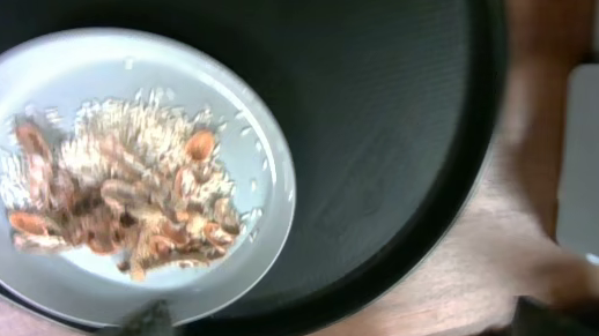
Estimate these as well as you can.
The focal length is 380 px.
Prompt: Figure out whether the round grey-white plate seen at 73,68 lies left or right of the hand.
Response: Easy: left.

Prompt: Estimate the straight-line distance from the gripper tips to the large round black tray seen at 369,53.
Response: roughly 0.19 m

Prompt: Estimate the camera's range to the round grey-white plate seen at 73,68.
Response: That's 0.20 m.

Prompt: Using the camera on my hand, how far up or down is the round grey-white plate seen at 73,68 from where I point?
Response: Approximately 0.04 m up.

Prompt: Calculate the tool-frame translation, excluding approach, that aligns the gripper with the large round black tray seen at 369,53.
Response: The gripper should go 0.02 m right and 0.04 m up.

